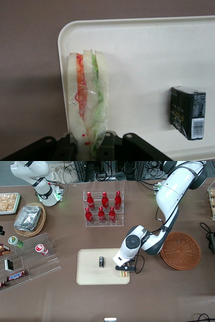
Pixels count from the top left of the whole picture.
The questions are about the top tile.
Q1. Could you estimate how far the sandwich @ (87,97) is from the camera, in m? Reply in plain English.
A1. About 0.106 m from the camera.

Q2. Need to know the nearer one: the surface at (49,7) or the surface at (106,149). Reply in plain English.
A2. The nearer one is the surface at (106,149).

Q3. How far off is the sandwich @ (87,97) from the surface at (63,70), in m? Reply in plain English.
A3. Somewhere around 0.129 m.

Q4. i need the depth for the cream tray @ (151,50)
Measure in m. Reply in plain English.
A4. About 0.227 m.

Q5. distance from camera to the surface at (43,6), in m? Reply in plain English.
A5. Its depth is about 0.206 m.

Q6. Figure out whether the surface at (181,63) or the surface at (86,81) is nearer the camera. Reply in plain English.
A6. The nearer one is the surface at (86,81).

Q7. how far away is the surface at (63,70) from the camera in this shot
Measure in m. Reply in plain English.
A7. Close to 0.217 m.

